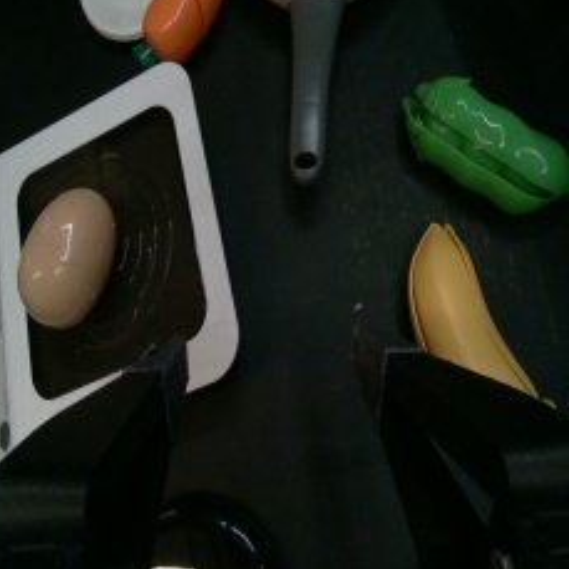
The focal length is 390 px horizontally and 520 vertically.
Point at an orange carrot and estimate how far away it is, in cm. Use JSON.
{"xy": [185, 11], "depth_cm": 24.2}
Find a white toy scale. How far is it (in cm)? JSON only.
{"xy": [36, 175], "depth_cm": 24.5}
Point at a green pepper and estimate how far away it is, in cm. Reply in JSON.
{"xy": [493, 140], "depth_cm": 18.8}
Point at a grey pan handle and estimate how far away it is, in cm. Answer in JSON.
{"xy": [311, 98], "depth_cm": 21.4}
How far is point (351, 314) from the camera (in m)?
0.217
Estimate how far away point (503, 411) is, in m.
0.082
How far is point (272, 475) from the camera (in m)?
0.212
